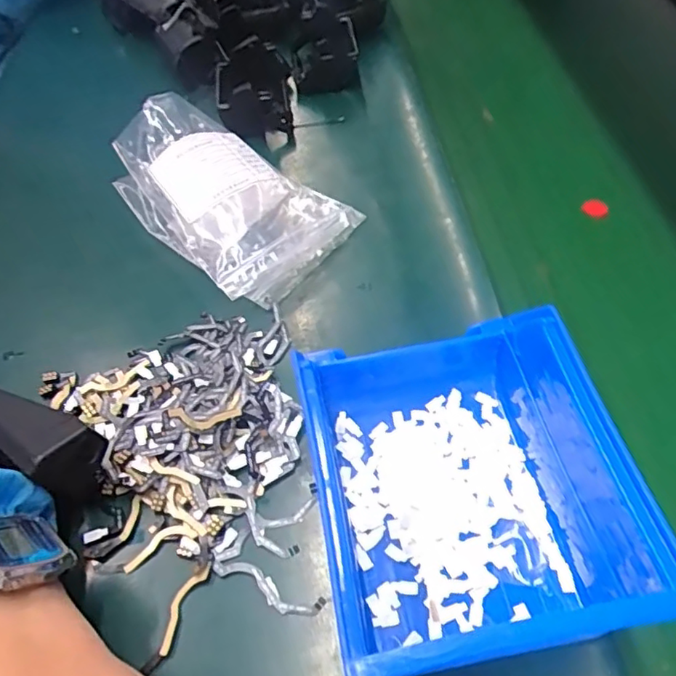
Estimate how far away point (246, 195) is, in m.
0.339
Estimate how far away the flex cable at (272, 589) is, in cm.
24.2
